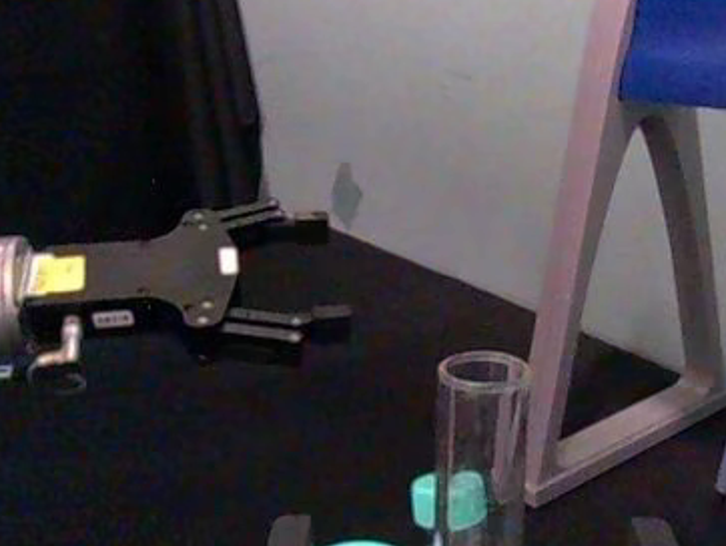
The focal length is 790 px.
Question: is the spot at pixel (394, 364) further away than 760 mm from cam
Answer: No.

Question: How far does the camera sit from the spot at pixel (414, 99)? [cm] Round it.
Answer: 71

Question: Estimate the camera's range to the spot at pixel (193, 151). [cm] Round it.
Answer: 98

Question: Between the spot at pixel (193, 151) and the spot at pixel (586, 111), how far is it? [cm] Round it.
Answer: 69

